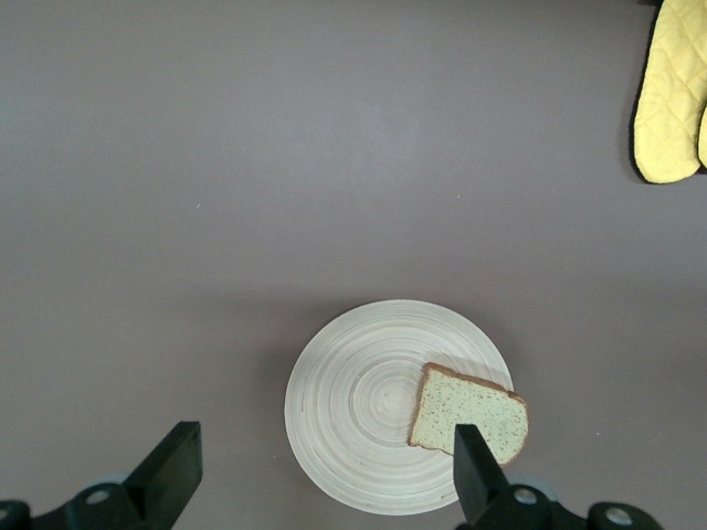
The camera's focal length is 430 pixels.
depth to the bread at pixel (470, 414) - 54.9 cm
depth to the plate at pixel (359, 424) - 58.6 cm
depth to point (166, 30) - 52.1 cm
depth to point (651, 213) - 56.0 cm
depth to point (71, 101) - 53.1 cm
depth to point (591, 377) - 59.0 cm
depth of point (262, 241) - 56.0 cm
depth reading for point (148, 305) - 56.9 cm
